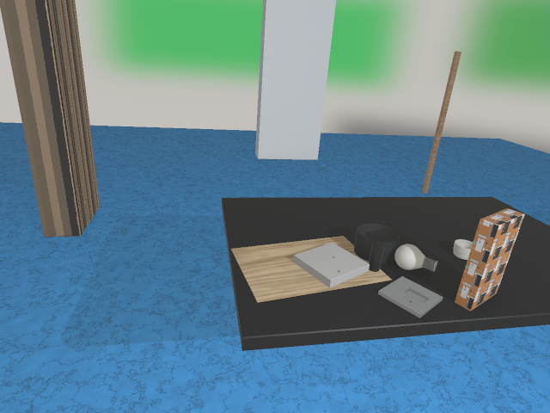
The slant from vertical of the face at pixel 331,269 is 90 deg.
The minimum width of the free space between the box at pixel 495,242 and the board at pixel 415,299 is 2.3 centimetres.
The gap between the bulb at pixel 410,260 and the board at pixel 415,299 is 2.9 centimetres.
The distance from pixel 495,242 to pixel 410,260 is 18.3 centimetres.
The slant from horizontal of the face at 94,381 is 0 deg.
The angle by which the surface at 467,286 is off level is 90 deg.
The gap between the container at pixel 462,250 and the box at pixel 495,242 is 11.1 centimetres.
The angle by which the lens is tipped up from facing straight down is 67 deg.
